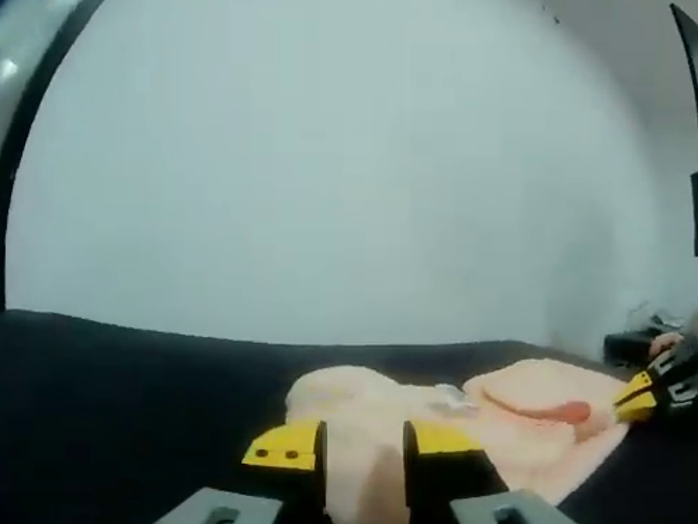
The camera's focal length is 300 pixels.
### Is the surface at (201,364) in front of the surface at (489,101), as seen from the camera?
yes

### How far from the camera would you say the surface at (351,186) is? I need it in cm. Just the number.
53.3

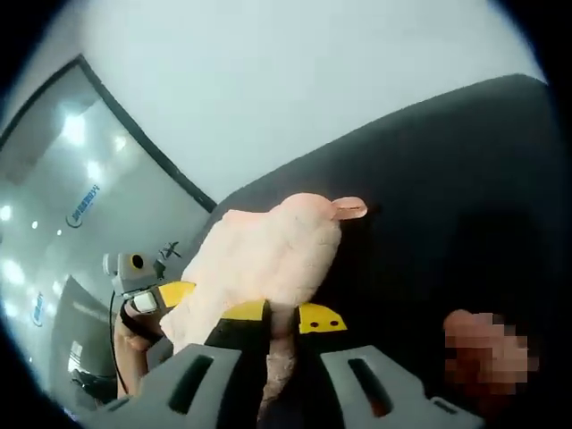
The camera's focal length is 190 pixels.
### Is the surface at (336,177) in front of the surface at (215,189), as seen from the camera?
yes

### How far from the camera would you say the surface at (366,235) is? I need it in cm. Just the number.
15.7

